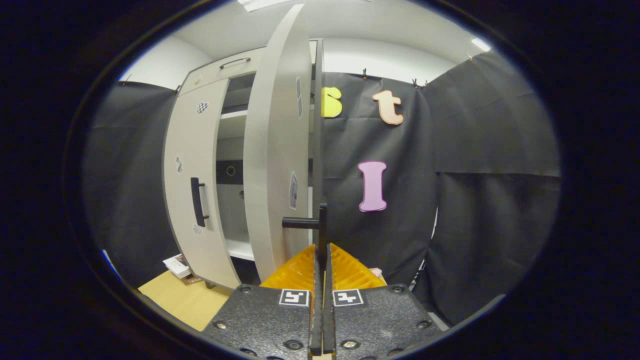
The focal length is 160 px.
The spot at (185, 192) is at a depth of 14 in.
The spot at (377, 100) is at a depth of 33 in.
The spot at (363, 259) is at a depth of 37 in.
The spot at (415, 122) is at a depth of 33 in.
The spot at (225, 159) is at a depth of 26 in.
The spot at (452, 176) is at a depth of 28 in.
